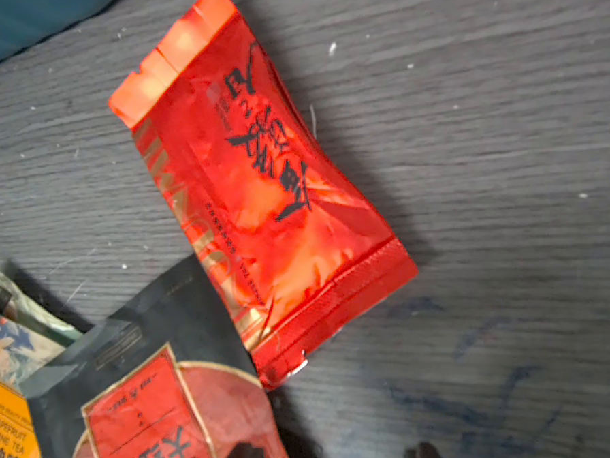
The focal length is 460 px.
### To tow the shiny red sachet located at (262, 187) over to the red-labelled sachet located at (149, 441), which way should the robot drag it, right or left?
Left

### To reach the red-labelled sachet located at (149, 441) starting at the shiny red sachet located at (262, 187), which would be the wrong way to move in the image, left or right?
Right

